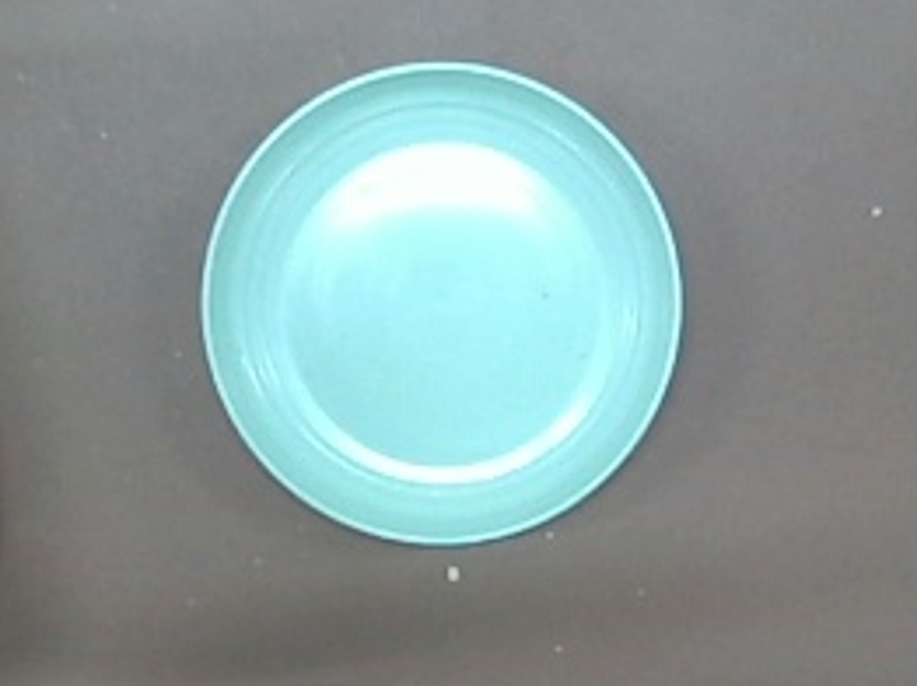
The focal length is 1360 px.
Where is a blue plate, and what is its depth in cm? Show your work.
Location: (442, 267)
Opposite edges: (273, 135), (610, 472)
Apparent size = √((610 - 273)² + (472 - 135)²) = 477 px
Physical size ≈ 19.8 cm
Distance from the camera = focal length × physical size / apparent size = 1360 × 19.8 / 477 = 56.5 cm
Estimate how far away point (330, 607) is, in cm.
60.4
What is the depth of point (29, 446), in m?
0.59
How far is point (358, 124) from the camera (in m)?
0.56
